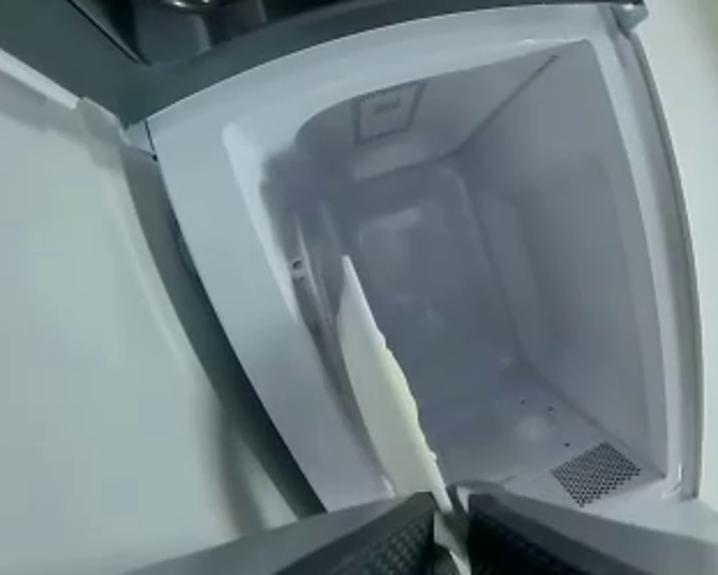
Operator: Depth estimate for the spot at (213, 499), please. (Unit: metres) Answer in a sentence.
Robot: The spot at (213, 499) is at a depth of 0.114 metres.
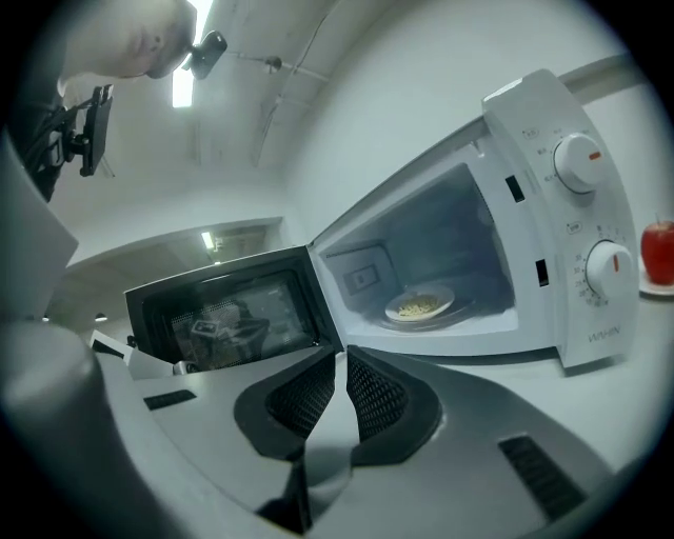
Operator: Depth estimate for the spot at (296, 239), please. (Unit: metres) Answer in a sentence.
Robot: The spot at (296, 239) is at a depth of 2.319 metres.
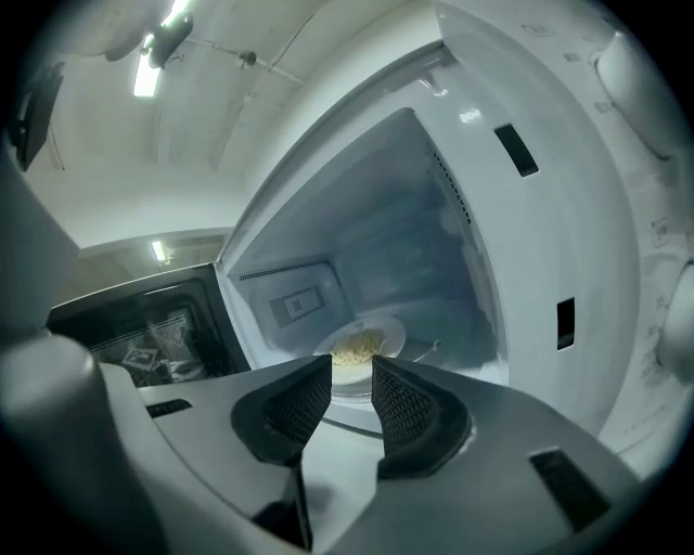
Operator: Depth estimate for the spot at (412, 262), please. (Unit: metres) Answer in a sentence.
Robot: The spot at (412, 262) is at a depth of 0.314 metres.
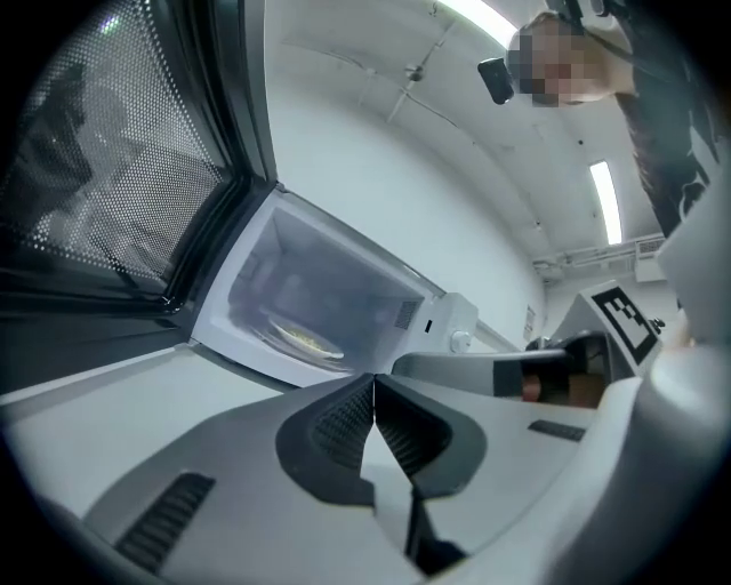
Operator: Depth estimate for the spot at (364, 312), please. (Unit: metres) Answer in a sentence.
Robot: The spot at (364, 312) is at a depth of 0.486 metres.
